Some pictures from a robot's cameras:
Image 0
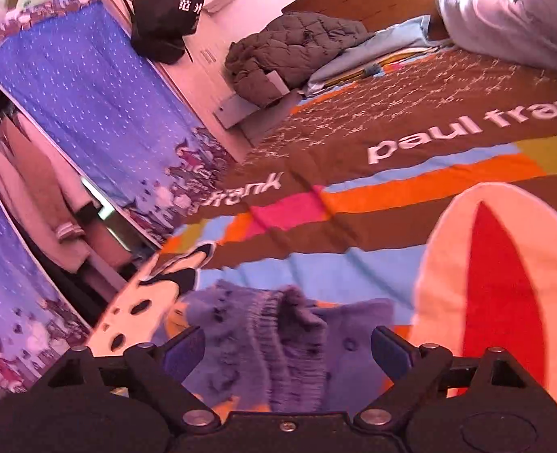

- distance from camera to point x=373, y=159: 0.43 m
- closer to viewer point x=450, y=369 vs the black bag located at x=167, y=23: point x=450, y=369
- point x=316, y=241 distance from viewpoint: 0.33 m
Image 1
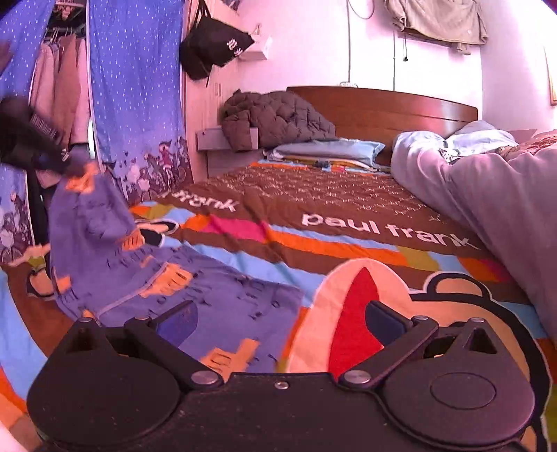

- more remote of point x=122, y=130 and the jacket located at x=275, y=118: the jacket located at x=275, y=118
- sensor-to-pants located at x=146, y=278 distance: 0.31 m
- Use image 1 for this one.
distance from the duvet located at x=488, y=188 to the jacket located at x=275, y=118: 1.30 m
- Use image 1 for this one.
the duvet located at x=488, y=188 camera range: 0.40 m
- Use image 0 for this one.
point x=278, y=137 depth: 0.88 m
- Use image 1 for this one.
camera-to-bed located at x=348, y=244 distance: 0.48 m
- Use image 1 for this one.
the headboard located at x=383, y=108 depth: 1.60 m
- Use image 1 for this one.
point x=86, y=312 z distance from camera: 0.24 m
